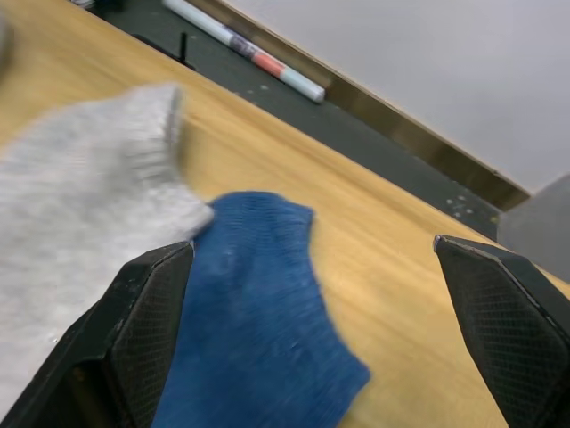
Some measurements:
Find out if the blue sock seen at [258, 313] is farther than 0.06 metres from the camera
Yes
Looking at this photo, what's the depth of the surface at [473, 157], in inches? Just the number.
39.5
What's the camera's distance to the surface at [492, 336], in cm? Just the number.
7.6
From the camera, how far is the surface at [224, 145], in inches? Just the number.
8.0
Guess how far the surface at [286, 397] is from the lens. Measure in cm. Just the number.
14.3
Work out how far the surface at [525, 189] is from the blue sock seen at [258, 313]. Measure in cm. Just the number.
110.2
